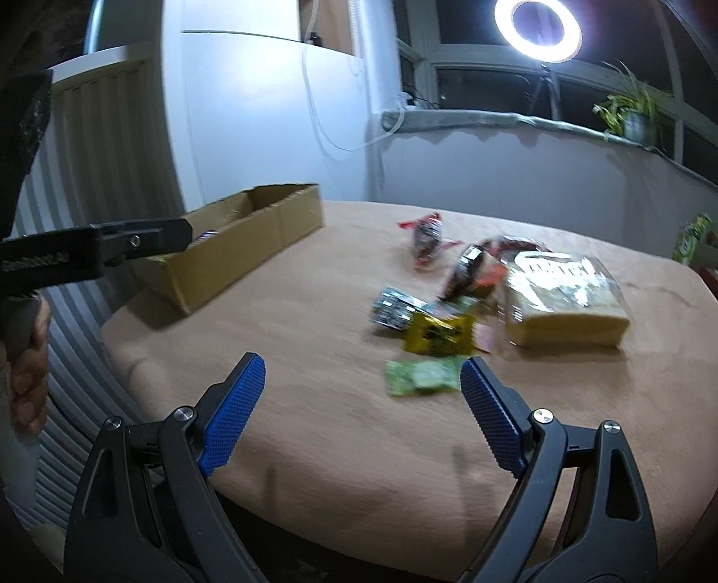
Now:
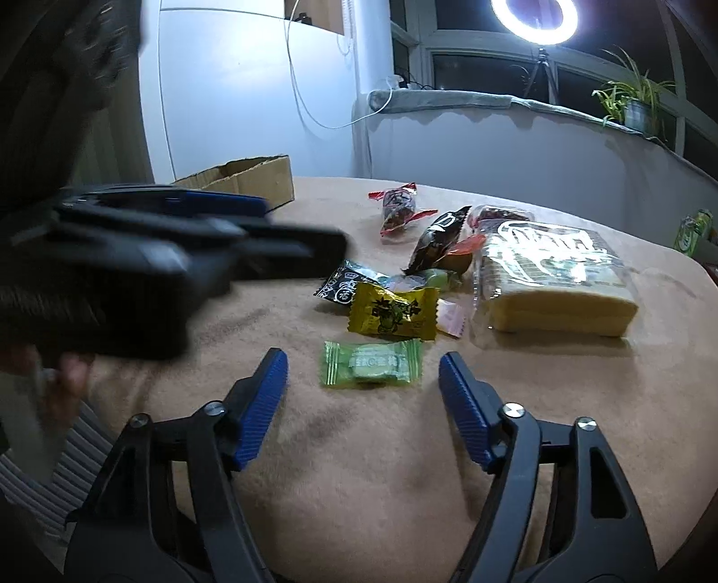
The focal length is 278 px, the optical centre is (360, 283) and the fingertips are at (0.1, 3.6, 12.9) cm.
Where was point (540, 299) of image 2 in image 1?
[552, 321]
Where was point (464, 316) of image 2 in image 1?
[493, 336]
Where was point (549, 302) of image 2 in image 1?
[559, 322]
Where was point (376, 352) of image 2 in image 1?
[430, 367]
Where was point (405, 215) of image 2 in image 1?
[434, 246]
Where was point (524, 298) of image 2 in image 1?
[540, 320]
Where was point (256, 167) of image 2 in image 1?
[292, 196]
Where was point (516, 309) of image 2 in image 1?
[534, 329]
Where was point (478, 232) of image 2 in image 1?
[499, 263]
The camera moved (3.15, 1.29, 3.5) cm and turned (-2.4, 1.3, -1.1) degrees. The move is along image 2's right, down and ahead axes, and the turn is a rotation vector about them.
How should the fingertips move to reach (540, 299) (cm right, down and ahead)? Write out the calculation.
Same point in image 1: (552, 321)
Lens distortion: too large to triangulate
Estimated depth ≈ 12.3 cm
Right of the camera ≈ 9.4 cm
Down from the camera ≈ 0.8 cm
Offset = (right, down, depth) - fingertips = (9.4, 0.8, 12.3) - (0.1, 3.6, 12.9) = (9.3, -2.8, -0.6) cm
Between the fingers? no
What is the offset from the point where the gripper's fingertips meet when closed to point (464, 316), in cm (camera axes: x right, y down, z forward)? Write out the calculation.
Same point in image 1: (493, 336)
Lens distortion: too large to triangulate
Estimated depth ≈ 15.4 cm
Right of the camera ≈ 6.1 cm
Down from the camera ≈ 1.9 cm
Offset = (right, down, depth) - fingertips = (6.1, 1.9, 15.4) - (0.1, 3.6, 12.9) = (6.0, -1.7, 2.5) cm
Between the fingers? no
